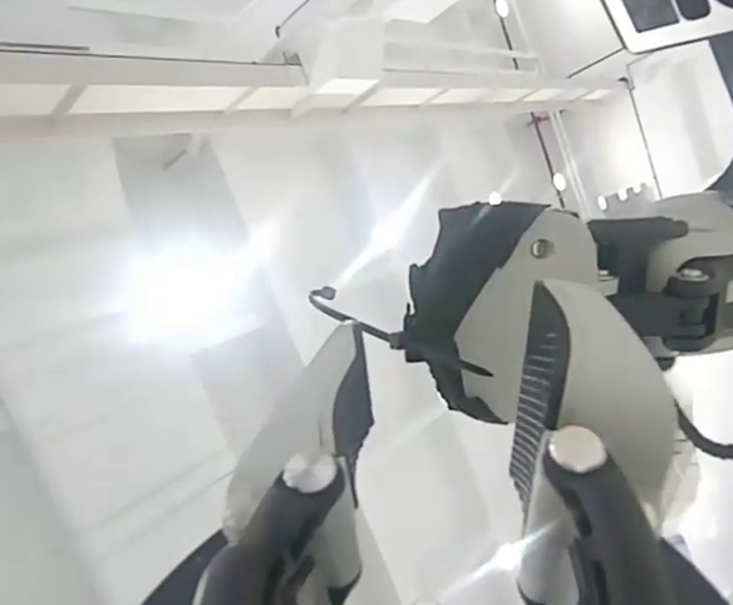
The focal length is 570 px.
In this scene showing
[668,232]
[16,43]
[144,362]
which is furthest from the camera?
[144,362]

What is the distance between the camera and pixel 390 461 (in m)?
5.05

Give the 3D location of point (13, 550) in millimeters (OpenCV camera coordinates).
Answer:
(-2520, 1821, 4370)

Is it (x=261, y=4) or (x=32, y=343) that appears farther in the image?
(x=261, y=4)

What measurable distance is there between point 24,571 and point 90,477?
0.76m

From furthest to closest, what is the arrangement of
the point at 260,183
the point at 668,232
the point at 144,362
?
the point at 260,183 > the point at 144,362 > the point at 668,232

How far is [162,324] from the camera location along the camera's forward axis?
488.8 centimetres

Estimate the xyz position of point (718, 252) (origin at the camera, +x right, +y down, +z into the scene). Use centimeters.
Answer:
(11.4, -1.6, 16.7)

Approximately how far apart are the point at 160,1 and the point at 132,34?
1.069 ft

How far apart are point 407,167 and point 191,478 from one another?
152.70 inches

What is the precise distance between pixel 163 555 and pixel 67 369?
1692 millimetres

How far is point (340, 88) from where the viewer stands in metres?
5.50

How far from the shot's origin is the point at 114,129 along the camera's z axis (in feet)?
15.58

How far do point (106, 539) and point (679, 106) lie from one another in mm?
7069

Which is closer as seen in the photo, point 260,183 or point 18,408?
point 18,408

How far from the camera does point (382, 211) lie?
6151mm

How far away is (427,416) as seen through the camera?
209.61 inches

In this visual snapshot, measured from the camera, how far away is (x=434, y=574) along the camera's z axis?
5.22m

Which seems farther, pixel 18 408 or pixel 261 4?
pixel 261 4

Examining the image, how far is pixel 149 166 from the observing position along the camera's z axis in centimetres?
497.8

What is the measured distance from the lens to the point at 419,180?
21.196 feet

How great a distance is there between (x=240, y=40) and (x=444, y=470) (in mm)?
4410

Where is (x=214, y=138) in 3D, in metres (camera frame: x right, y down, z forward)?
(-1.305, -1.445, 5.255)
